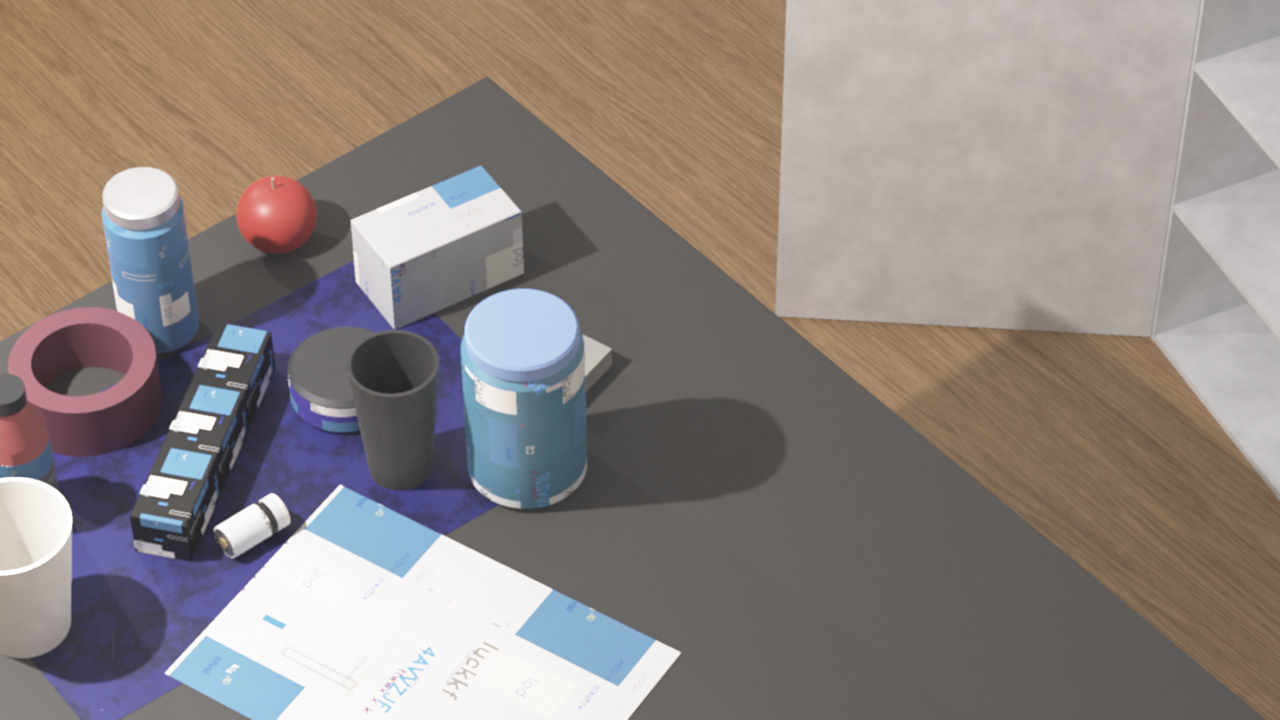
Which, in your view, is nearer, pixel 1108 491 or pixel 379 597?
pixel 379 597

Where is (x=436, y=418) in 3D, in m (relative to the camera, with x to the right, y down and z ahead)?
(-0.153, 0.044, 2.621)

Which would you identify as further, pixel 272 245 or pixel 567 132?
pixel 567 132

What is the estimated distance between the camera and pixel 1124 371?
3698mm

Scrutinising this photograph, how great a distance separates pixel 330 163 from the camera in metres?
2.816

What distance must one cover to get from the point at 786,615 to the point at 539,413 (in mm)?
228

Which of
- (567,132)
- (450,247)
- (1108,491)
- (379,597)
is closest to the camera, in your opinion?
(379,597)

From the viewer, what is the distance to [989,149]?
355.3cm

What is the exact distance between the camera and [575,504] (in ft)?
8.403

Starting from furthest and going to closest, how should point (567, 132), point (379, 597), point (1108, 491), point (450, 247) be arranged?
1. point (567, 132)
2. point (1108, 491)
3. point (450, 247)
4. point (379, 597)

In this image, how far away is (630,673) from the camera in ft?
8.040

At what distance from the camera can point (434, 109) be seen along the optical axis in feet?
9.385

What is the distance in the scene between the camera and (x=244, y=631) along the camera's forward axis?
2.478 m

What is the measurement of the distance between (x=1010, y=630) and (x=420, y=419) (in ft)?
1.474

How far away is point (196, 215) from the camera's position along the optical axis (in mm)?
3867

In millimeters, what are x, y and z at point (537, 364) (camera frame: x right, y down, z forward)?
(-72, 3, 2451)

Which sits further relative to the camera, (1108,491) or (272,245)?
(1108,491)

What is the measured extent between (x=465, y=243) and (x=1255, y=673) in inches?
44.22

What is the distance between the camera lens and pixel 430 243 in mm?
2653

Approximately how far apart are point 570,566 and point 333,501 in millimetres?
186

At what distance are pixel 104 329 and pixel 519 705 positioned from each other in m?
0.458

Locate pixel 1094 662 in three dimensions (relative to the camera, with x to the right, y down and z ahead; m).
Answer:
(0.321, 0.213, 2.457)

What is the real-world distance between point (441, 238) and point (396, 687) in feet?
1.271
